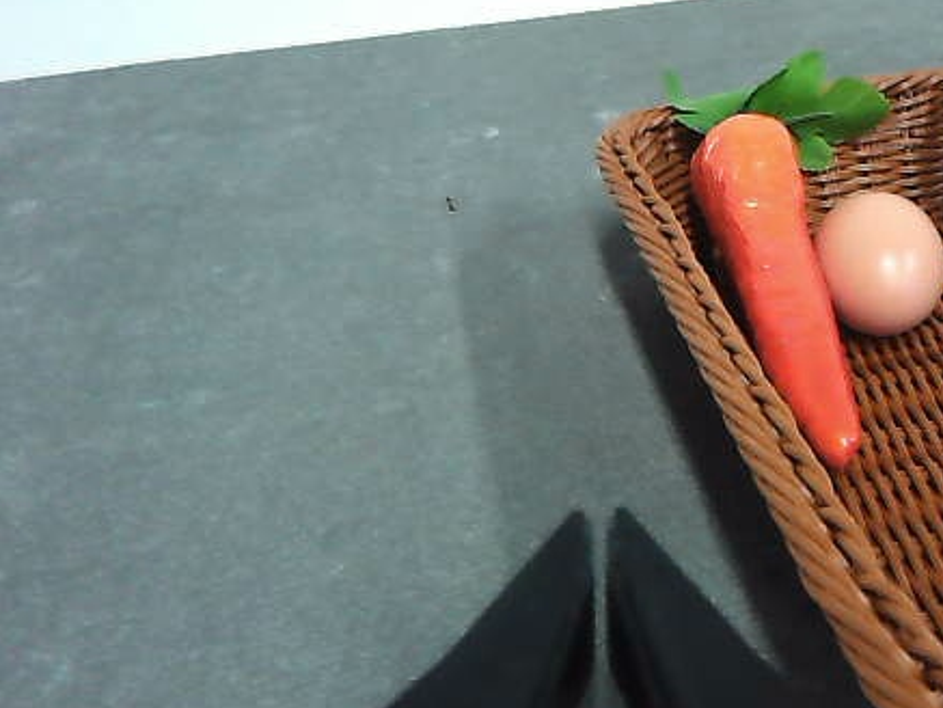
Input: Determine whether the egg at pixel column 879, row 244 is narrower than 8 cm.
1. Yes 2. No
Output: 1.
Input: Depth of the carrot at pixel column 745, row 171 from the viewer?
1. 166 cm 2. 34 cm 3. 58 cm 4. 98 cm
Output: 2.
Input: Along the viewing direction, how far away is the egg at pixel column 879, row 244?
1. 9 cm 2. 18 cm 3. 5 cm 4. 33 cm
Output: 4.
